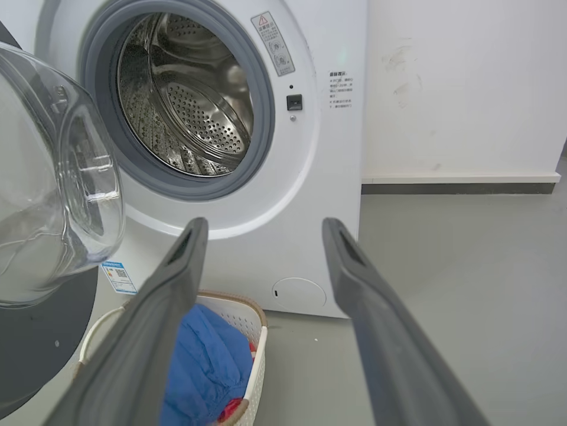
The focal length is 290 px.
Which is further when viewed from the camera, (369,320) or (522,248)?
(522,248)

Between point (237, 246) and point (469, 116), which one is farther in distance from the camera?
point (469, 116)

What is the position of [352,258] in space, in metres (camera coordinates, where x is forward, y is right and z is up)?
(0.093, 0.021, -0.014)

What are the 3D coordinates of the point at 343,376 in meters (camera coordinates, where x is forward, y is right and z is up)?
(0.570, 0.114, -0.313)

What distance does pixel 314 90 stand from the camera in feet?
1.329

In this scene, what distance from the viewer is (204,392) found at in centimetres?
47.1

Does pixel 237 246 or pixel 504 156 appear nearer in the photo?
pixel 237 246

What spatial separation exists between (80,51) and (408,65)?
0.849 metres

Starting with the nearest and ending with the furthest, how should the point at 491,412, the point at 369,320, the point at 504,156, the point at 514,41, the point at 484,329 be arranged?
the point at 369,320 < the point at 491,412 < the point at 484,329 < the point at 514,41 < the point at 504,156

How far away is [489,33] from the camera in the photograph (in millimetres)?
809

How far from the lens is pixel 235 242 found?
0.567 metres

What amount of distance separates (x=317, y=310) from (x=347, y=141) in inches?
15.07

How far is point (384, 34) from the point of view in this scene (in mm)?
849

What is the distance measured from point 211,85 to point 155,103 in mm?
182

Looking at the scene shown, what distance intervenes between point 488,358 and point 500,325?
0.094 m

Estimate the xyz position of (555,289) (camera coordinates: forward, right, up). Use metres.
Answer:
(0.696, 0.625, -0.176)

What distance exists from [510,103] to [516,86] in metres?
0.047

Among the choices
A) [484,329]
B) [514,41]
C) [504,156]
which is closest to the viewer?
[484,329]

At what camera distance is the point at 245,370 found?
496 millimetres

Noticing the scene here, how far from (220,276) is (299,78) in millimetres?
426

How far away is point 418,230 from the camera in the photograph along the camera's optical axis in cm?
92.5

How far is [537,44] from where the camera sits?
804 mm

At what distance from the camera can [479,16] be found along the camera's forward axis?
0.792 metres
